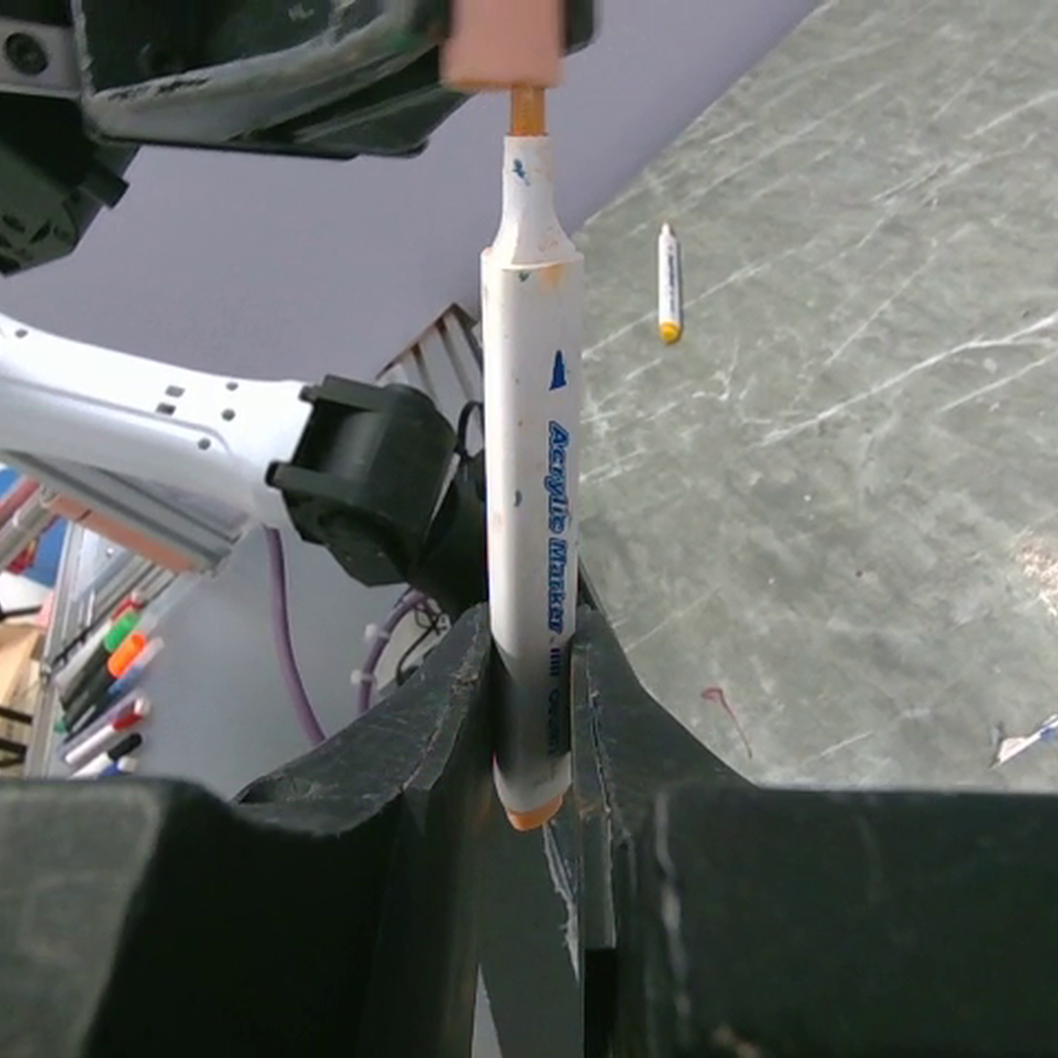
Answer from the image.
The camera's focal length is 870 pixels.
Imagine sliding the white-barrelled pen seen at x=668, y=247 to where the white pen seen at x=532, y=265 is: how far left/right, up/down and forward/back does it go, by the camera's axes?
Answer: 2.9 in to the left, 6.1 in down, 18.7 in back
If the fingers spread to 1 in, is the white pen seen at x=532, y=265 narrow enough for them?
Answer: yes
